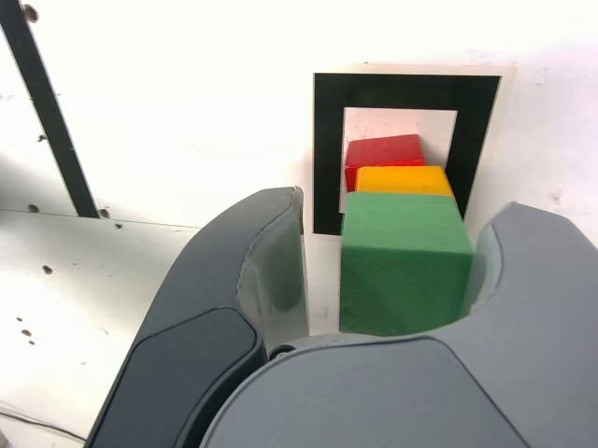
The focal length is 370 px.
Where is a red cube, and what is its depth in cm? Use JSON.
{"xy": [402, 149], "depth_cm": 19.4}
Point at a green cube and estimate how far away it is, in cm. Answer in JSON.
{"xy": [393, 252], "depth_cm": 11.3}
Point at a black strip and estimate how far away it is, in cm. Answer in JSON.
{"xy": [20, 37], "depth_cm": 22.1}
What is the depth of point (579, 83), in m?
0.182
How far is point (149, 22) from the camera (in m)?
0.203
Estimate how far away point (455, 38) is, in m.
0.181
